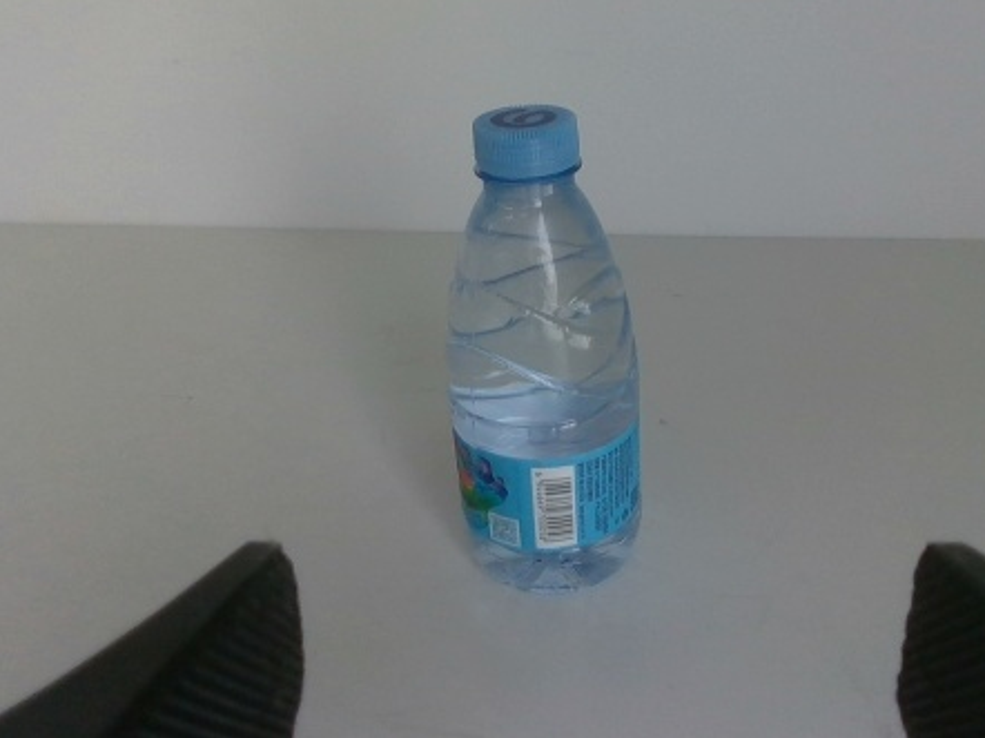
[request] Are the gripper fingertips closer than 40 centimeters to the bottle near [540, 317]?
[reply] Yes.
